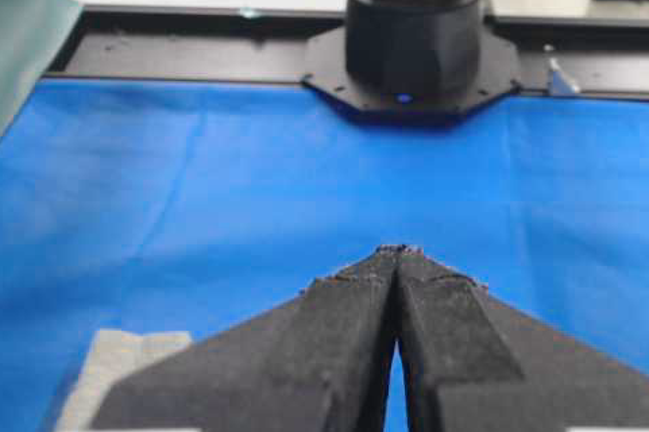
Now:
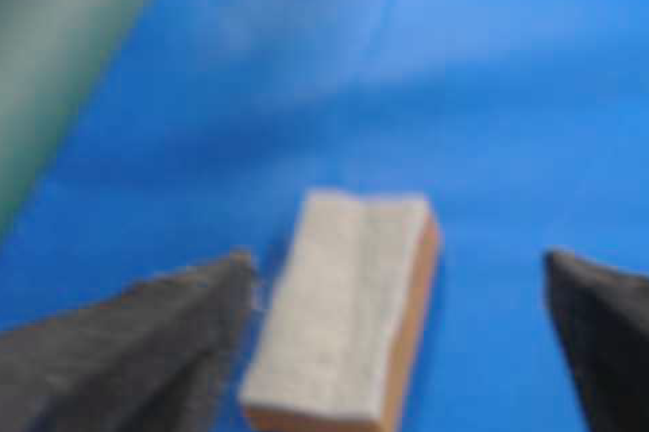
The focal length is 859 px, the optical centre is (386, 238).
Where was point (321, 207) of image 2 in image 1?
[105, 339]
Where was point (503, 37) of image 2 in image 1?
[257, 225]
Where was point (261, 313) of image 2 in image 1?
[52, 421]
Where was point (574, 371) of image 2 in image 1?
on the gripper
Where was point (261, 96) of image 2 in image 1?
[61, 265]
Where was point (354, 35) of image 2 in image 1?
[140, 222]
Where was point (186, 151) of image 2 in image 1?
out of view
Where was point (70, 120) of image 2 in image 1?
out of view
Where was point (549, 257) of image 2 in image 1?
moved
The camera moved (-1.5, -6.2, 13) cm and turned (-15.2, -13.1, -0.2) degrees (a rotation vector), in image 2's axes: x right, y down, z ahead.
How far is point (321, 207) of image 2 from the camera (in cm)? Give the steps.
Match in image 1: (105, 339)
Lens distortion: small
Corrected for the turn = (105, 339) rotated by (15.2, 13.1, 0.2) degrees = (311, 109)
Shift in y = 109 - 207 = -98 px
Pixels from centre = 109 - 238 = -129 px
Depth = (focal length * move down - pixels from centre * move ahead) / shift = (859 * (-6.2) - (-129) * 13) / (-98) = (-5325.8 - (-1677)) / (-98) = -3648.8 / (-98) = 37.2 cm
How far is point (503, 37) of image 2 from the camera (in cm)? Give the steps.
Match in image 1: (257, 225)
Lens distortion: small
Corrected for the turn = (257, 225) rotated by (15.2, 13.1, 0.2) degrees = (455, -9)
Shift in x = 455 - 503 = -48 px
Pixels from centre = 455 - 386 = 69 px
Depth = (focal length * move right - pixels from centre * move ahead) / shift = (859 * (-1.5) - 69 * 13) / (-48) = (-1288.5 - 897) / (-48) = -2185.5 / (-48) = 45.5 cm
